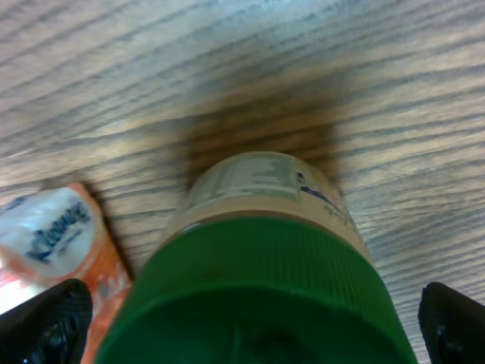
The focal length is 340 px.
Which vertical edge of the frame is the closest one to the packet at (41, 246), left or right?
Left

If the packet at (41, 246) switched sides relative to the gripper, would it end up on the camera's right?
Yes

